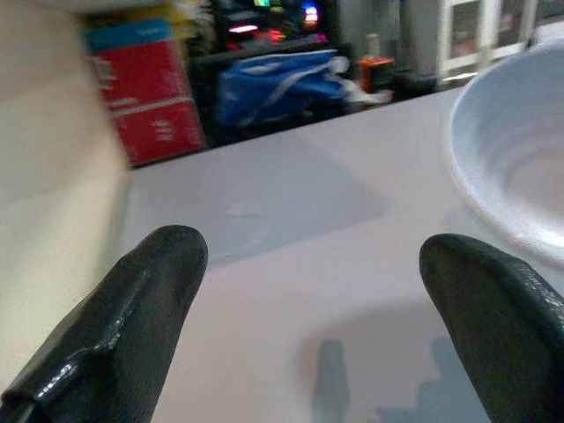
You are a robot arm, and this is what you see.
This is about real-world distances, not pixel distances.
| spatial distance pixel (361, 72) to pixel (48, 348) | 92 cm. |
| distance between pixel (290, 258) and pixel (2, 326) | 22 cm. |
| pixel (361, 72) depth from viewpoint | 87 cm. |
